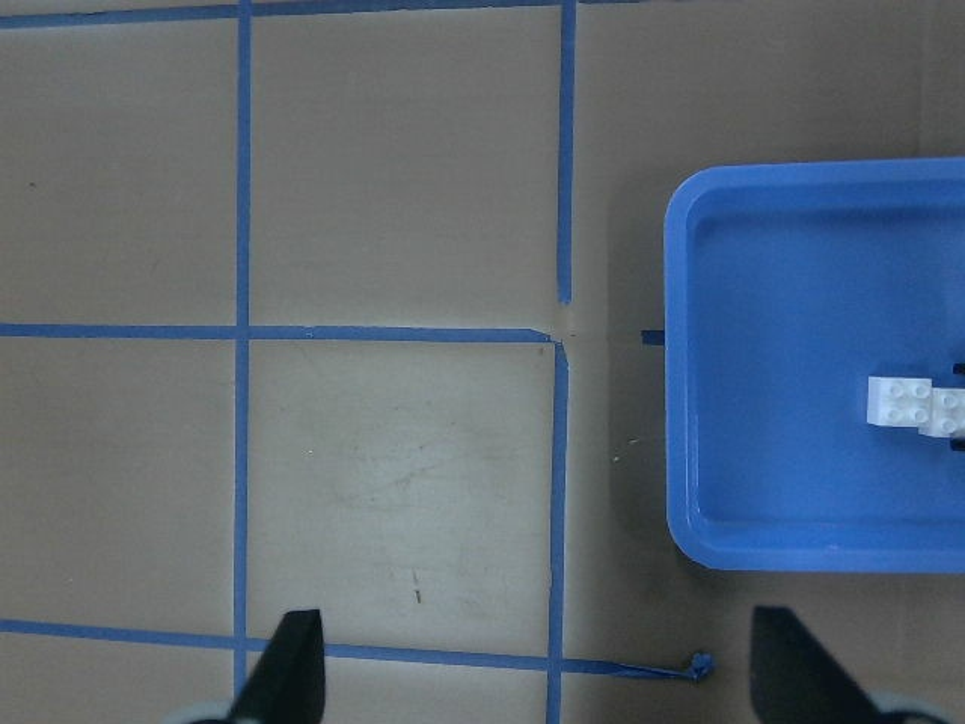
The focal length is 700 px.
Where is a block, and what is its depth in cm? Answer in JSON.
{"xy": [899, 400], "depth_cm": 45.8}
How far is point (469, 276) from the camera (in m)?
0.51
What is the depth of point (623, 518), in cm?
50.2
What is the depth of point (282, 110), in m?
0.52
